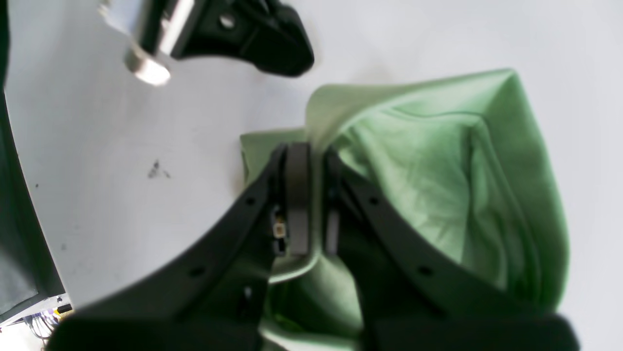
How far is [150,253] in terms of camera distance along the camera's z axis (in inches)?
7.82

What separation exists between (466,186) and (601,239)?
11.9 cm

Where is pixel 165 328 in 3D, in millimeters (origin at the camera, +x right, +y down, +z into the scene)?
(-22, 22, 39)

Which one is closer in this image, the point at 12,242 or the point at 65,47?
the point at 65,47

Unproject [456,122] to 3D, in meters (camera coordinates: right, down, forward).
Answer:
(0.096, -0.036, 0.176)

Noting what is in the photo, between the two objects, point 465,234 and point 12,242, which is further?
point 12,242

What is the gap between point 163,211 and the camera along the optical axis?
0.662 ft

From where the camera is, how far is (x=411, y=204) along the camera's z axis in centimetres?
17.5

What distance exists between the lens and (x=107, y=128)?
0.208 metres

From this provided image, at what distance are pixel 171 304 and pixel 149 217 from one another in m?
0.180

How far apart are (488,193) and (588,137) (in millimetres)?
108

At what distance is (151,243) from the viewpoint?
19.9 cm

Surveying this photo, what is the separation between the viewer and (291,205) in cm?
9.6

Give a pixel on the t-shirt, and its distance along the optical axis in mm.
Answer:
(438, 185), 179 mm

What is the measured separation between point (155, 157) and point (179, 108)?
0.138ft

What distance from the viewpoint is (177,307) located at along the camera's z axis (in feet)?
0.160

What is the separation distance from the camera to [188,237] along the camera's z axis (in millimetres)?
199
